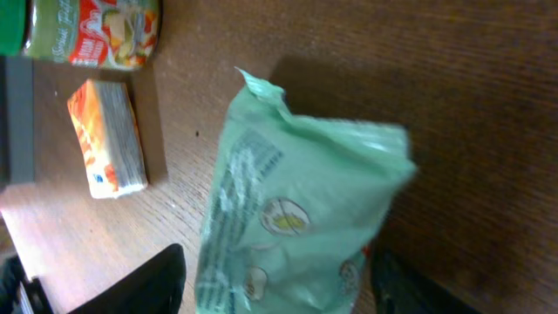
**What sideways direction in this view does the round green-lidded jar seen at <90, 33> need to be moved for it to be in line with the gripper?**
right

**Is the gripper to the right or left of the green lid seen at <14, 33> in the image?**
right

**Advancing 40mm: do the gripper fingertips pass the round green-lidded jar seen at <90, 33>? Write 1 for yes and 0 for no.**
0

